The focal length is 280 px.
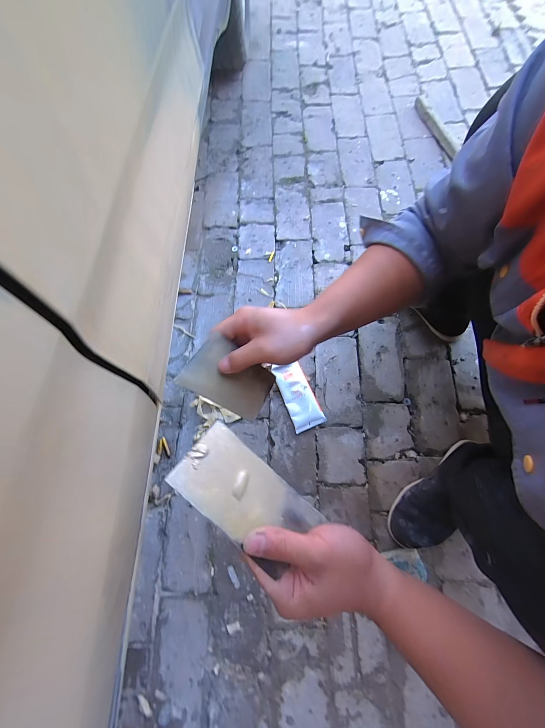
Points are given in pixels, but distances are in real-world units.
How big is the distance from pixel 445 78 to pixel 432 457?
1.302 meters

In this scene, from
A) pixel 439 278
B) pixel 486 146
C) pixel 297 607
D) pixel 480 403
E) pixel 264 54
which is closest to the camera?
pixel 297 607

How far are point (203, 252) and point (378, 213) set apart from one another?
543mm

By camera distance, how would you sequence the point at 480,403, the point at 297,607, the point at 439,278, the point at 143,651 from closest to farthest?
the point at 297,607 < the point at 439,278 < the point at 143,651 < the point at 480,403

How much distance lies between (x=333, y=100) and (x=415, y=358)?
98.4 cm

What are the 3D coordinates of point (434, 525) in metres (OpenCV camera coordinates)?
(0.319, 0.318, 0.545)

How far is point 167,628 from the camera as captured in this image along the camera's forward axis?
0.539 m

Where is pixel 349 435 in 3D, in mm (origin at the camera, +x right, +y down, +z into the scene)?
(180, 168, 650)

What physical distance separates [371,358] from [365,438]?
0.199 metres

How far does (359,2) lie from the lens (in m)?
1.128

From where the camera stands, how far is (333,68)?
1033mm

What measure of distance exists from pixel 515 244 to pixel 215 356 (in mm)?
316

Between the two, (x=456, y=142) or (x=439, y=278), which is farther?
(x=456, y=142)

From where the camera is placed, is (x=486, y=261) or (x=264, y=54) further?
(x=264, y=54)

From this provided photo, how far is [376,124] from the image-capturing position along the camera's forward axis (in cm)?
93.4

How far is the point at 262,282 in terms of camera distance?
0.783 meters

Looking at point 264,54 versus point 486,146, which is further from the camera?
point 264,54

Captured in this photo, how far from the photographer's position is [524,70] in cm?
22.8

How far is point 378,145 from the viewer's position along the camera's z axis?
0.908m

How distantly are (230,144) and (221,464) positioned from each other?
1.076m

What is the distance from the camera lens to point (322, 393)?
68.1 centimetres

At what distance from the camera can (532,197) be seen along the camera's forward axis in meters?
0.214

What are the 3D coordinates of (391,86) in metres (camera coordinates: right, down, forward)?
(0.430, -1.005, 1.003)
